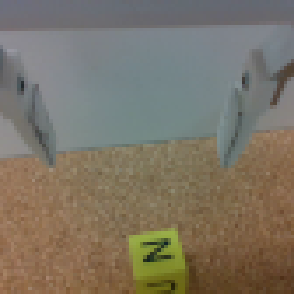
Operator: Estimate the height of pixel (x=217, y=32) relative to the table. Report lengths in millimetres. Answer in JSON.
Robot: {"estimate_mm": 109}
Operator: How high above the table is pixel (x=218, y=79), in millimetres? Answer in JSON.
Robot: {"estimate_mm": 63}
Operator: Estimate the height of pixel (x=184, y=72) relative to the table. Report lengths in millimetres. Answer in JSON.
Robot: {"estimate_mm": 73}
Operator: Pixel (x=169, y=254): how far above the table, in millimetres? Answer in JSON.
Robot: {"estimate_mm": 35}
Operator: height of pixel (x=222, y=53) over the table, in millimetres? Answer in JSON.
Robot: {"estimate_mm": 89}
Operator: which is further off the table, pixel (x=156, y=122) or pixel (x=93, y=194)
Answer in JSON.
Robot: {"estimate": "pixel (x=156, y=122)"}
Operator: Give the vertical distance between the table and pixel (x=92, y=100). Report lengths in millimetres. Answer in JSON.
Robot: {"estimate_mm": 53}
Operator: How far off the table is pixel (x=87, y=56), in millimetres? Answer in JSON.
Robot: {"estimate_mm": 97}
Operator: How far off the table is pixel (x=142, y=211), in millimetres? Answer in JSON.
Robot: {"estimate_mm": 0}
